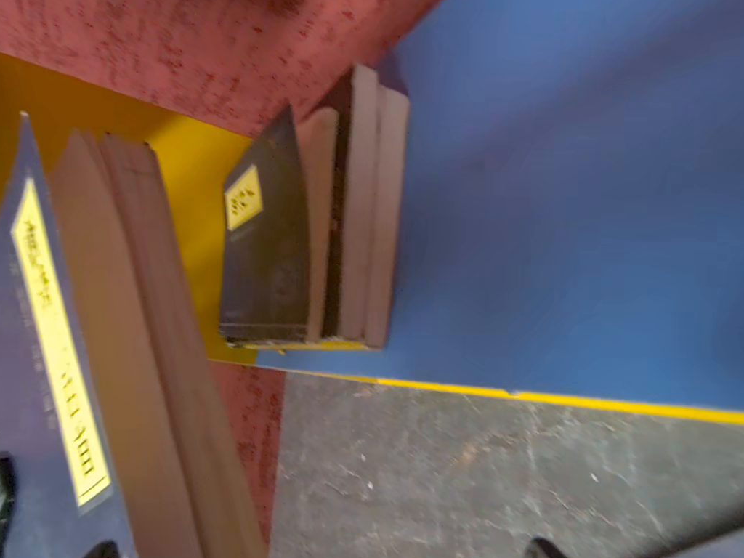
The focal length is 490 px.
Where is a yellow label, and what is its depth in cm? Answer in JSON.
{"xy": [28, 228], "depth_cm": 15.9}
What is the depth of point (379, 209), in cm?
26.9
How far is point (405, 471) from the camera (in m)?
0.457
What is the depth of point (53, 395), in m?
0.153
